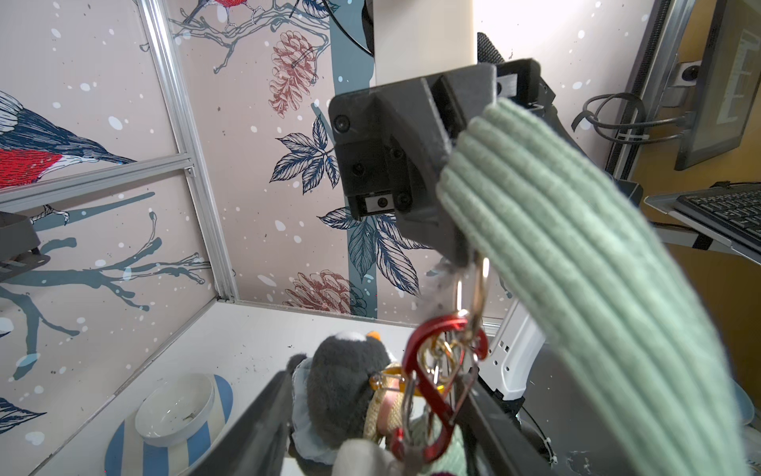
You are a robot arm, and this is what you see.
Input: Find: distance between gripper tips and the bag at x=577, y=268. I need it in centimeters.
Output: 7.4
